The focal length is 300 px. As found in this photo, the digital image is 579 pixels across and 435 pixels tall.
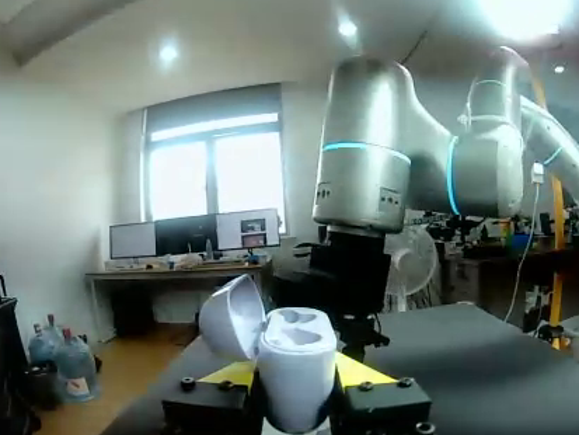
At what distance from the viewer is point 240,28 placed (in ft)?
6.435

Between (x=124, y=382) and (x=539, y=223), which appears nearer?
(x=124, y=382)

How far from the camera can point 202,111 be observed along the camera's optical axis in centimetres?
300.2

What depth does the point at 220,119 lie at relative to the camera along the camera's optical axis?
3.002m

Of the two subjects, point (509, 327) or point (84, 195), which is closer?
point (509, 327)

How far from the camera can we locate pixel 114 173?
287.1 centimetres

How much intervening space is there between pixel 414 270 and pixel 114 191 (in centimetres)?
304.9

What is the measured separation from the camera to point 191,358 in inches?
19.21

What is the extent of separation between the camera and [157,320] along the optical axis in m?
2.849

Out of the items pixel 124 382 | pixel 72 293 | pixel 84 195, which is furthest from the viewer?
pixel 84 195

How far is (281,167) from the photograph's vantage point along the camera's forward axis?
2.926 m

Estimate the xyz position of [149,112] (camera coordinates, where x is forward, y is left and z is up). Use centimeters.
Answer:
(306.6, 164.8, 126.4)

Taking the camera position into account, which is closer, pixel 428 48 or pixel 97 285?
pixel 428 48

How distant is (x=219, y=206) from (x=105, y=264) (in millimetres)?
1349

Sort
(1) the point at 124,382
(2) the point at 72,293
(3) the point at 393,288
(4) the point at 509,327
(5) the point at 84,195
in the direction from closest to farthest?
(4) the point at 509,327 → (3) the point at 393,288 → (1) the point at 124,382 → (2) the point at 72,293 → (5) the point at 84,195

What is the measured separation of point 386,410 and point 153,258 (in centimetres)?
281.0

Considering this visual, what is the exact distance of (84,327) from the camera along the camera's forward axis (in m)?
2.120

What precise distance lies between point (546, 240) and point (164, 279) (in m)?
3.646

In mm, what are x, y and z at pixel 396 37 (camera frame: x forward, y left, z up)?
(2090, -898, 1579)

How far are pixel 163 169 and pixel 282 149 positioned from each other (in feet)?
4.481

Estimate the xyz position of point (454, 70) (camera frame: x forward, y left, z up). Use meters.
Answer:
(2.471, -1.706, 1.581)

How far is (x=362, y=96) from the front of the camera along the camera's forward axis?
261 mm

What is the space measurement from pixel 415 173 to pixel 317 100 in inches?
111.77
